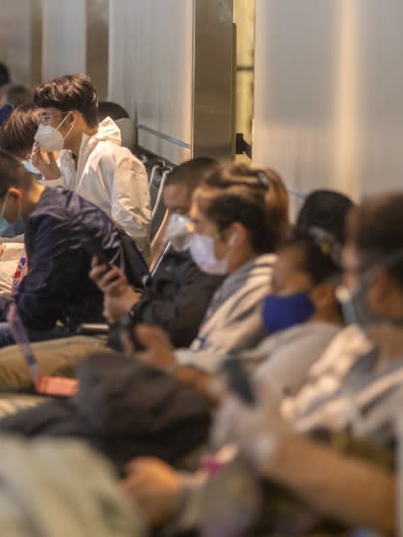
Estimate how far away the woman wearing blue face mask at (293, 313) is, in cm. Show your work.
Endpoints: (329, 235), (276, 392)
Actual size ≈ 38.4 cm
Apparent size = √((329 - 276)² + (392 - 235)²) = 166 px
Focal length ≈ 3100 px
Depth = focal length × actual size / apparent size = 3100 × 38.4 / 166 = 717.1 cm
